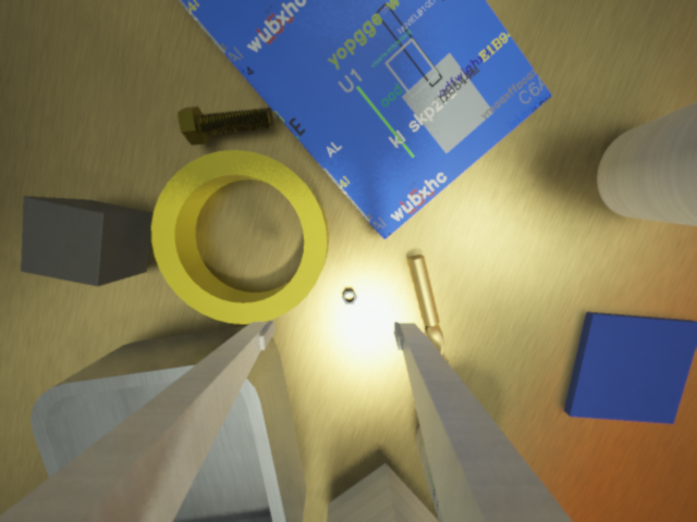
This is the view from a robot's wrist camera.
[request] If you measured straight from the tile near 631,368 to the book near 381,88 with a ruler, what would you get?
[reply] Just about 26 cm.
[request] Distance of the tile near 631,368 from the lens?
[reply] The depth is 21 cm.
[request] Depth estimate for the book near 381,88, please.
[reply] It's about 17 cm away.
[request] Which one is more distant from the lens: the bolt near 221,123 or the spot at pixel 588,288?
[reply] The spot at pixel 588,288 is the more distant one.
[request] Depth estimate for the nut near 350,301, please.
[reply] It's roughly 20 cm from the lens.
